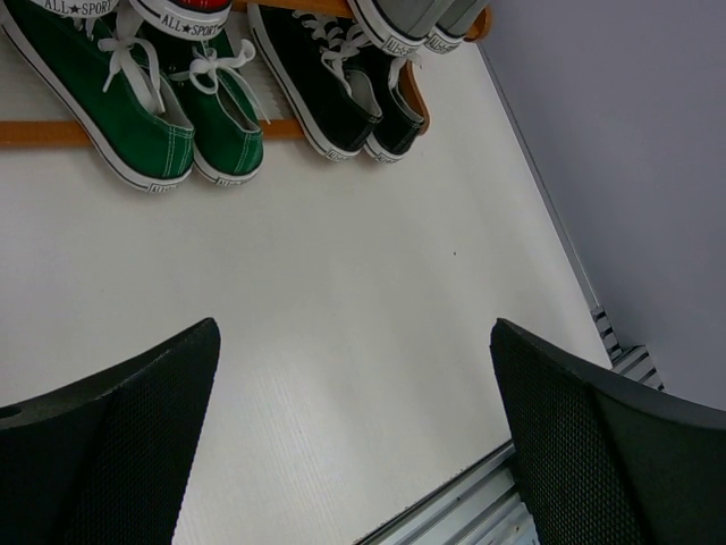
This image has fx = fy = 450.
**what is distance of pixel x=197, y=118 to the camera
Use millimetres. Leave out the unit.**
392

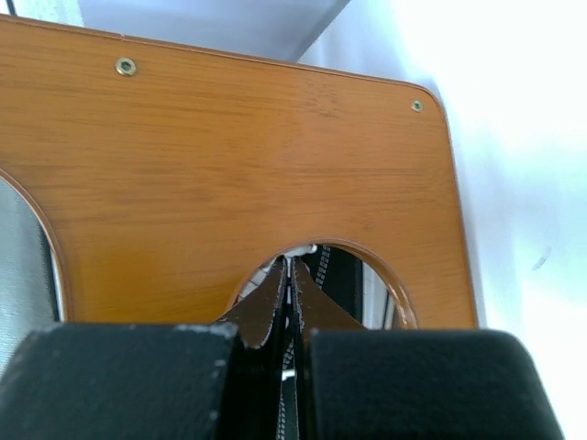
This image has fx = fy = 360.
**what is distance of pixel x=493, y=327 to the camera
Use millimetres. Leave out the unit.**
172

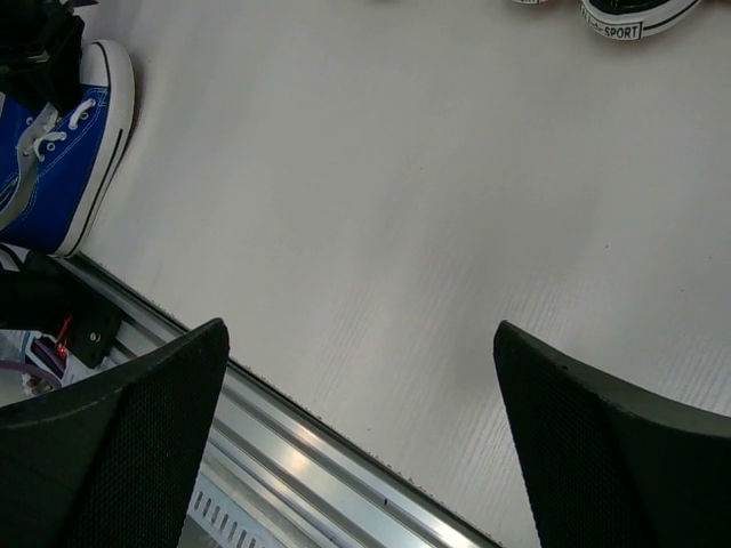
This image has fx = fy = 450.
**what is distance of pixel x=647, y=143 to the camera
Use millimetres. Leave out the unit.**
274

